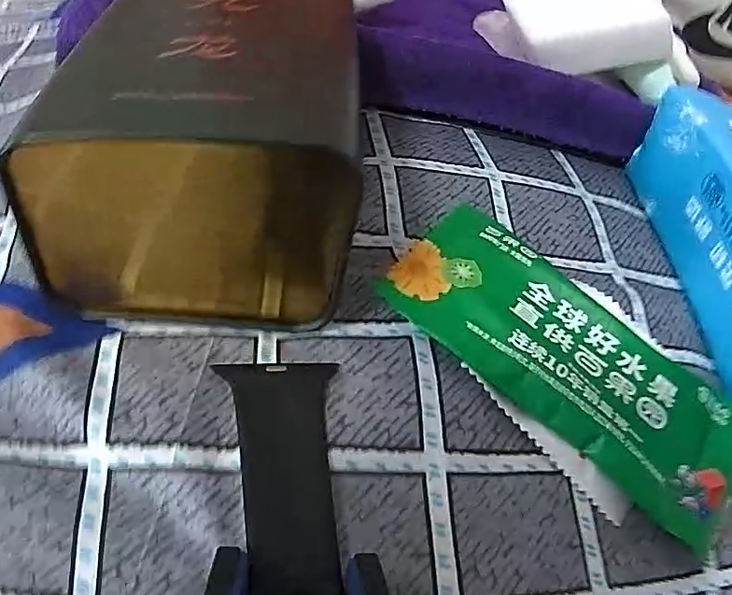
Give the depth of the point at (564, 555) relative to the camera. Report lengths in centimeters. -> 12.9 centimeters
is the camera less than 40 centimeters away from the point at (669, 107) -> Yes
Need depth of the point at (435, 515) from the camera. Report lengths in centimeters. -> 12.9 centimeters
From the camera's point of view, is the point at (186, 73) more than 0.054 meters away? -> Yes
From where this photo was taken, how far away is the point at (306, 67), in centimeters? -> 13.0 centimeters
